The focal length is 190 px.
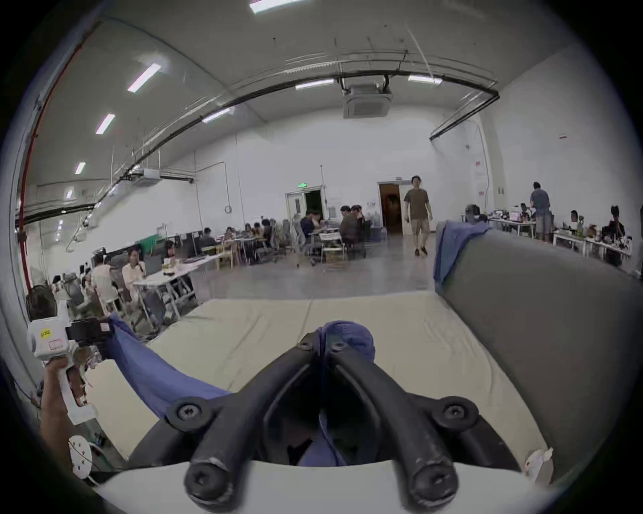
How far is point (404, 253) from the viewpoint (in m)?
4.527

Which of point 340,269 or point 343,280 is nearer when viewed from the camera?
point 343,280

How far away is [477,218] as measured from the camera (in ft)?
12.287

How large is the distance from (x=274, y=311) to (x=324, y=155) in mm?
6853

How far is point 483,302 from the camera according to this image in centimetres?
64.1

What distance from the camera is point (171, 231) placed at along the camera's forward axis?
27.103ft

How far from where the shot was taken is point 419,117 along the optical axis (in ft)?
18.277

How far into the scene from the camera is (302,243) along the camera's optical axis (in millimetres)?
4266

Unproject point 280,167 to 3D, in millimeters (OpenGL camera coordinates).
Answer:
(-1633, 3577, -6949)

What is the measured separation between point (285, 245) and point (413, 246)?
12.663 feet

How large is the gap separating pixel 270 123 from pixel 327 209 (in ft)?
14.706

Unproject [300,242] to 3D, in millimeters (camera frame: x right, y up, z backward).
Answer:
(-466, 342, -4286)

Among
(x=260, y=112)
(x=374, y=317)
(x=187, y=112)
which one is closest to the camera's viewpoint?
(x=374, y=317)

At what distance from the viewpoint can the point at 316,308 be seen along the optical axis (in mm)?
1288

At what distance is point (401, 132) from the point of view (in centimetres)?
592.5

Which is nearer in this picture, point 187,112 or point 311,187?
point 187,112

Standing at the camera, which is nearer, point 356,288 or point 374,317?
point 374,317

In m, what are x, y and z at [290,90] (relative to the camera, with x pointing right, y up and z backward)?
(-0.993, 5.363, -4.514)

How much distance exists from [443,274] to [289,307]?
106.5 centimetres

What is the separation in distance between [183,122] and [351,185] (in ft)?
21.779

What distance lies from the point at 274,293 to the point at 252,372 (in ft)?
8.020

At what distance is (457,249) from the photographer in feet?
2.750

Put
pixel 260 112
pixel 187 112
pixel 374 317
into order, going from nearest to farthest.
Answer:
pixel 374 317 < pixel 187 112 < pixel 260 112
